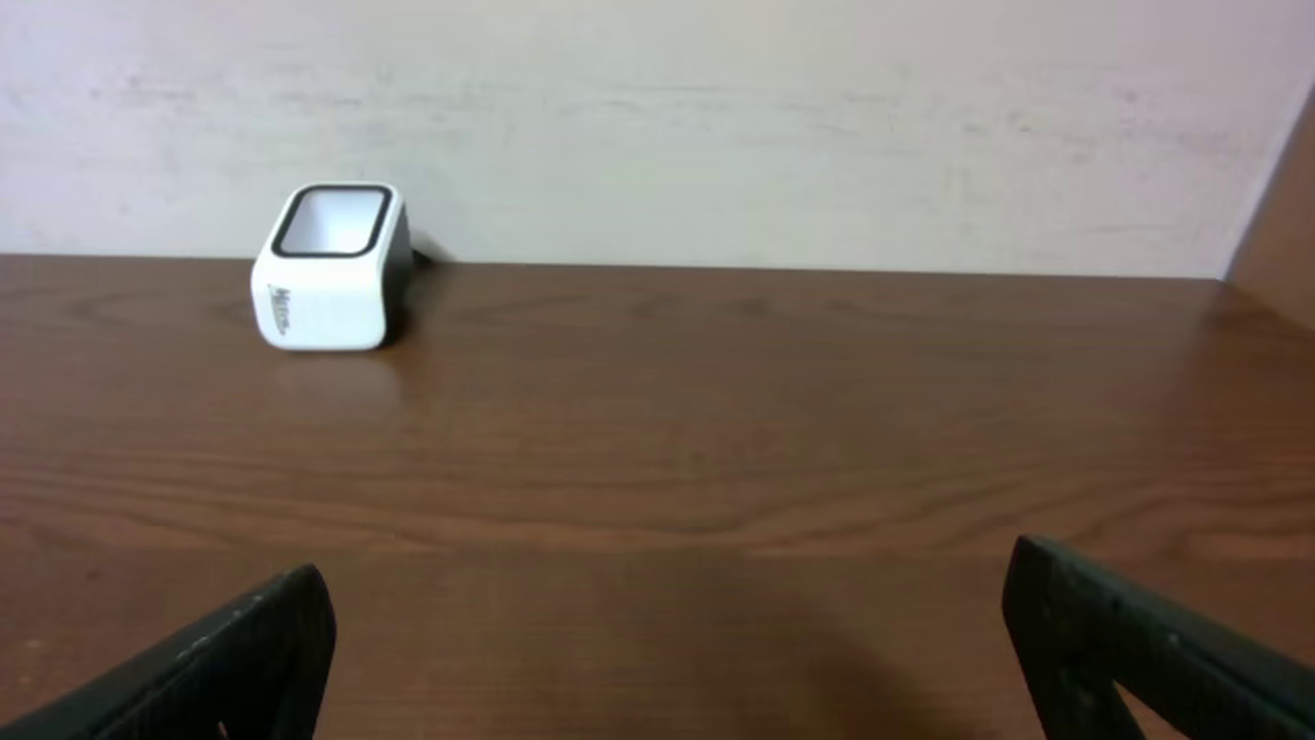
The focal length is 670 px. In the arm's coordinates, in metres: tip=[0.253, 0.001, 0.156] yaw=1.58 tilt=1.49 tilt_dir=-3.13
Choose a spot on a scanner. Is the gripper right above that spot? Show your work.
Scanner: at (329, 268)
Where the gripper would land: below the image
Error right in the image ~ -0.211 m
Error up in the image ~ 0.339 m
Image right, in the arm's axes = (cos(yaw), sin(yaw)) = (cos(1.58), sin(1.58)) = (-0.009, 1.000)
Image up, in the arm's axes = (-sin(yaw), cos(yaw)) = (-1.000, -0.009)
Move = error right * image right + error up * image up = -0.211 * (-0.009, 1.000) + 0.339 * (-1.000, -0.009) = (-0.337, -0.214) m
Goal = tip + move = (0.253, 0.001) + (-0.337, -0.214) = (-0.084, -0.213) m
Length of the move = sqrt((-0.337)**2 + (-0.214)**2) = 0.399 m
Lined up (within 0.02 m)? 0.399 >= 0.02, so no
